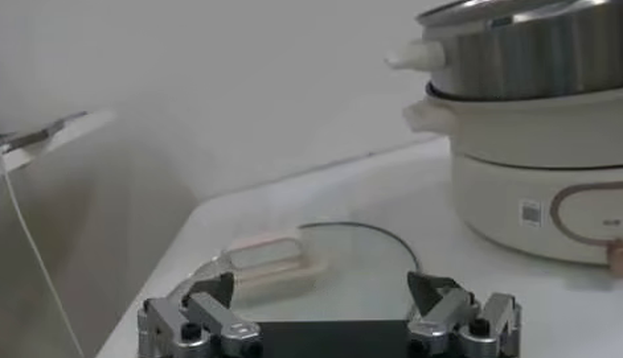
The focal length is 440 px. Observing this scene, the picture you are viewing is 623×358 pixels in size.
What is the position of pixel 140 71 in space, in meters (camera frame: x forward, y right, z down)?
(0.731, -0.292, -0.183)

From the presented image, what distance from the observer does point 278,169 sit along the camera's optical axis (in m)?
0.79

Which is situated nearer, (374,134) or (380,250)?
(380,250)

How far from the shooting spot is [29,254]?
865mm

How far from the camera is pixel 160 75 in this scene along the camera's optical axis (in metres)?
0.73

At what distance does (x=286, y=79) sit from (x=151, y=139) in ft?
0.87

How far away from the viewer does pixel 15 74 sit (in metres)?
0.73

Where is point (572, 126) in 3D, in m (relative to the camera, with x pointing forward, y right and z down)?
(0.310, 0.184, -0.037)

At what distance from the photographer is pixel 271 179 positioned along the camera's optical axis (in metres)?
0.79

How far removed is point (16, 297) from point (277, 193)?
644 mm

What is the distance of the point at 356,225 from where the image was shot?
53.4 cm

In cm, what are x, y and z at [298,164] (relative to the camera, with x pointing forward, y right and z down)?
(78.3, -2.5, -2.6)

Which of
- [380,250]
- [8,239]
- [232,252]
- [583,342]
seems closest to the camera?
[583,342]

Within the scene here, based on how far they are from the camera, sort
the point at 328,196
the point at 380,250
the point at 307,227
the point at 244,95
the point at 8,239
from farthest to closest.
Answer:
the point at 8,239 → the point at 244,95 → the point at 328,196 → the point at 307,227 → the point at 380,250

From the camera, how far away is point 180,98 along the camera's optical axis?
745mm

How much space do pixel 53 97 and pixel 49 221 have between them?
0.25 meters

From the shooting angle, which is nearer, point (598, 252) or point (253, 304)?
point (598, 252)

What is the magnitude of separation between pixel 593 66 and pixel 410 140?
476 mm

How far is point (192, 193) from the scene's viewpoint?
806 millimetres

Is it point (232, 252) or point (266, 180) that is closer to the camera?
point (232, 252)

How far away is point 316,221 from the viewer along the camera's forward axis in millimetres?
584

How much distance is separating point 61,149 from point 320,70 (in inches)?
19.45

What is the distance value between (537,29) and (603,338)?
0.21 m
